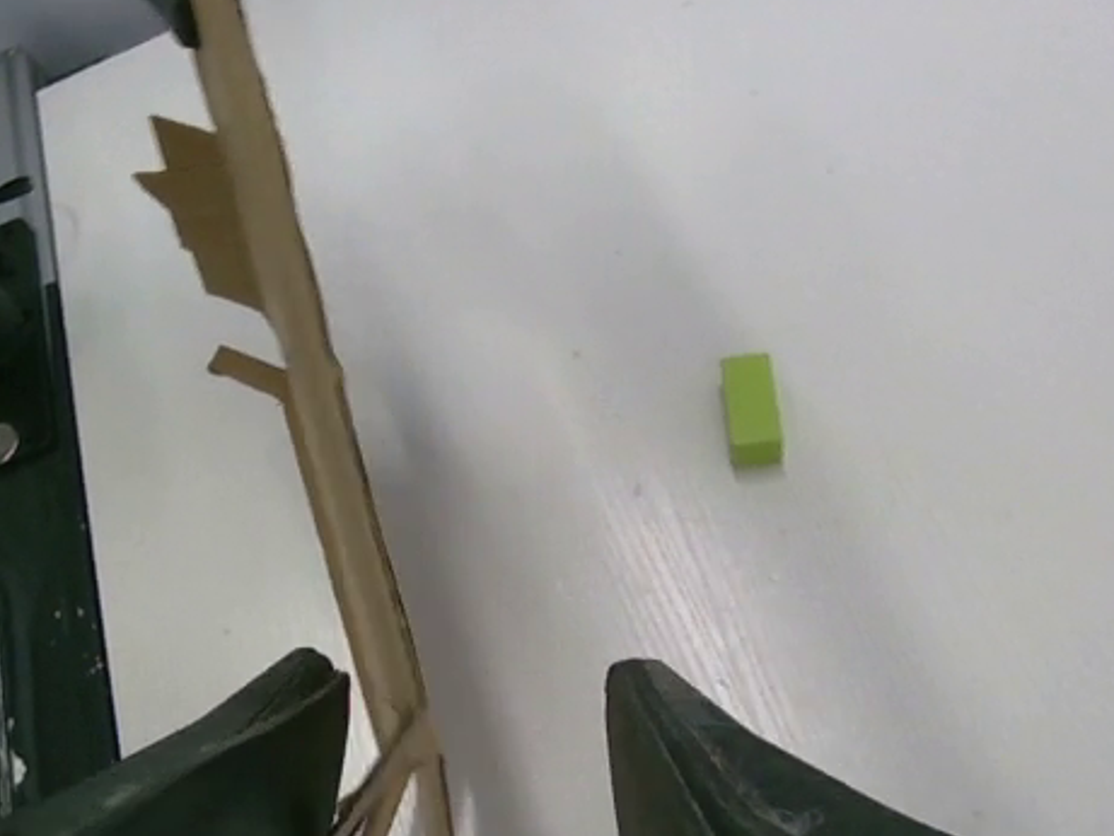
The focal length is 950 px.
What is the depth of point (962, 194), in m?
0.505
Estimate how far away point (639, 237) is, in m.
0.544
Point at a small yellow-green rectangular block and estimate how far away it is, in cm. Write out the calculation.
Position in the image: (752, 416)
Edges: (745, 357), (758, 465)
Size in pixels = sqrt((758 - 745)**2 + (465 - 357)**2) = 109 px
Physical size ~ 5.5 cm
Depth = focal length * physical size / size in pixels = 950 * 5.5 / 109 = 47.9 cm
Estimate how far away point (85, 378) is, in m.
0.604
